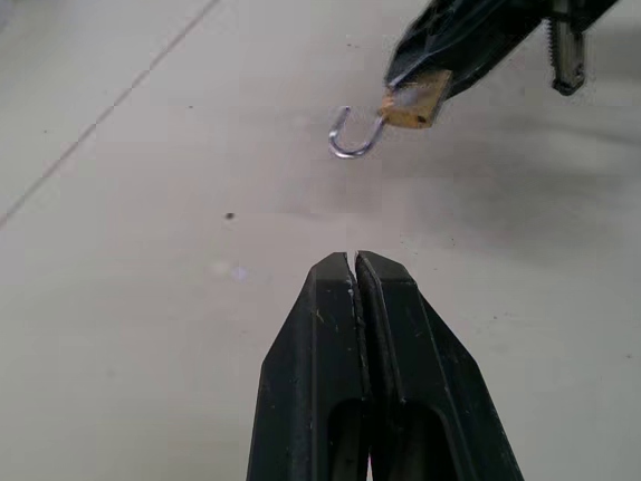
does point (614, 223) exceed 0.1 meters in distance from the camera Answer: Yes.
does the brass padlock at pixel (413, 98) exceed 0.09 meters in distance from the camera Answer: Yes.
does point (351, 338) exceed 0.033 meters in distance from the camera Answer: Yes.
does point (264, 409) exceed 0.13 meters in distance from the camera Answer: No.
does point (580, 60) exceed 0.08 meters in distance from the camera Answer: Yes.
